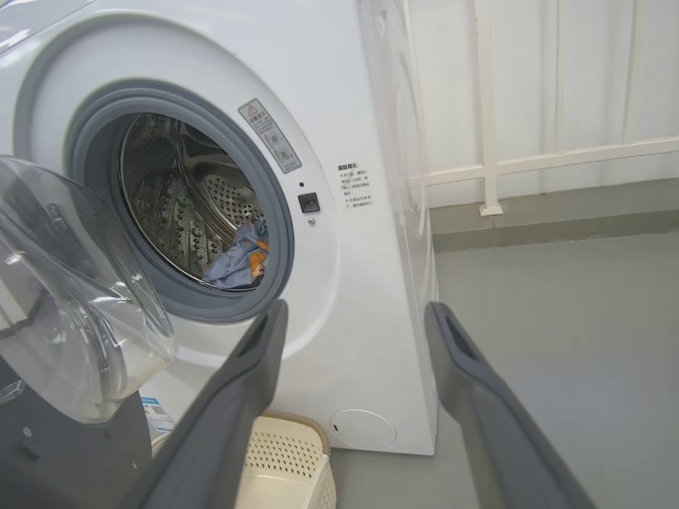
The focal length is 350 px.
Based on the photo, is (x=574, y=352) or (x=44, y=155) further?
(x=574, y=352)

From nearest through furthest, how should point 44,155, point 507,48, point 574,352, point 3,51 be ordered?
point 3,51
point 44,155
point 574,352
point 507,48

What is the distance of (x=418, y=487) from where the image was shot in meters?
0.50

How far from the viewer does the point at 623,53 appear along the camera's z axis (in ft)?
2.71

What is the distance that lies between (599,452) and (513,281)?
0.48 metres

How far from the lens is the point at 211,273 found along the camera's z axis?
22.57 inches

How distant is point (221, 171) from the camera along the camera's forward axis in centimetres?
71.2

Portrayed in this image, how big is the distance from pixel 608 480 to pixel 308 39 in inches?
25.16

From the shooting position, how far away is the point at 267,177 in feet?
1.23

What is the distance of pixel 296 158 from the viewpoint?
0.36m

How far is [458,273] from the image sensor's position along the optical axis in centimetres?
97.5

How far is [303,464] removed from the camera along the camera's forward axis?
53.4 centimetres

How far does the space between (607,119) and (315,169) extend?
0.97 metres

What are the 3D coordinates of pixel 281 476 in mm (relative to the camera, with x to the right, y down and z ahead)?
(-94, 367, 566)

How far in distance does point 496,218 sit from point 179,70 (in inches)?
37.06

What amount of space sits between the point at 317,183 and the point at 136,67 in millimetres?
220

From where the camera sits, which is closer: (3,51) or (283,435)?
(3,51)

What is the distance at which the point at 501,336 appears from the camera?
28.80 inches

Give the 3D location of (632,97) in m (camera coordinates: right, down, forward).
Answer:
(0.771, -0.414, 0.858)

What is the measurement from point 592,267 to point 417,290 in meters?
0.72

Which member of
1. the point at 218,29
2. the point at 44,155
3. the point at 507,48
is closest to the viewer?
the point at 218,29

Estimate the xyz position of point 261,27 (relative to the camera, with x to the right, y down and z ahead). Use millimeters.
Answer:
(-67, -196, 296)
